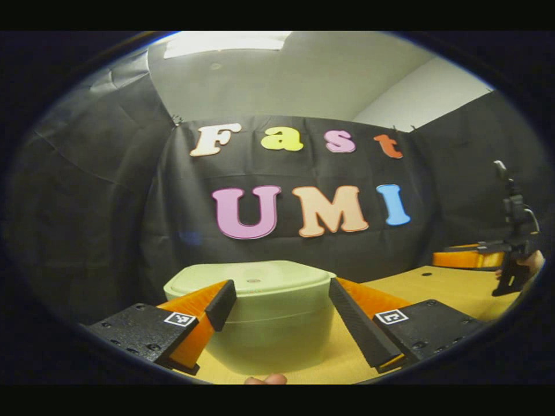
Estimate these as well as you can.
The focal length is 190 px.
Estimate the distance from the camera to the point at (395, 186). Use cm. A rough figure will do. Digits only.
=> 85
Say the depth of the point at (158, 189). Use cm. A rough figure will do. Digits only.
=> 81
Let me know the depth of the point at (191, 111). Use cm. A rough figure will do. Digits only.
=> 165
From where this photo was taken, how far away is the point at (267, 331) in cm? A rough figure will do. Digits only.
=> 17
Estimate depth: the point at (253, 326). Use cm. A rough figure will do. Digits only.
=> 16
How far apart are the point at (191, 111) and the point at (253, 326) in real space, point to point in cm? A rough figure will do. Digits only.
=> 228
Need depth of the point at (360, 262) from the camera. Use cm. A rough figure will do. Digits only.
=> 76
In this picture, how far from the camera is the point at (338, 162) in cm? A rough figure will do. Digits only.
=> 89
